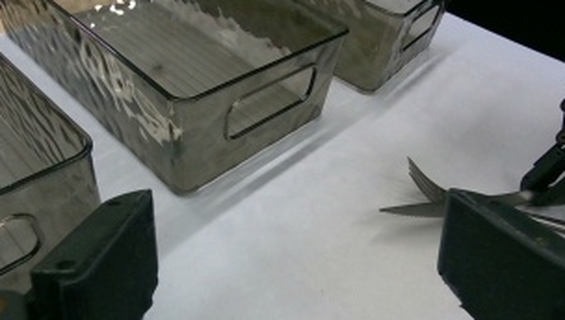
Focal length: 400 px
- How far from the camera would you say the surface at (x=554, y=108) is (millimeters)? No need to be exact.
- 417 mm
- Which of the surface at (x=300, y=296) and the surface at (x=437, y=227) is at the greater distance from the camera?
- The surface at (x=437, y=227)
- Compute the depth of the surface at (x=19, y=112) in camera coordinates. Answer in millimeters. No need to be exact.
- 232 mm
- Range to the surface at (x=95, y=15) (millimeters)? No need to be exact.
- 401 mm
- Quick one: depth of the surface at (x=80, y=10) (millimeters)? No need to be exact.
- 399 mm
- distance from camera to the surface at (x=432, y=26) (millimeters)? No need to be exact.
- 419 mm
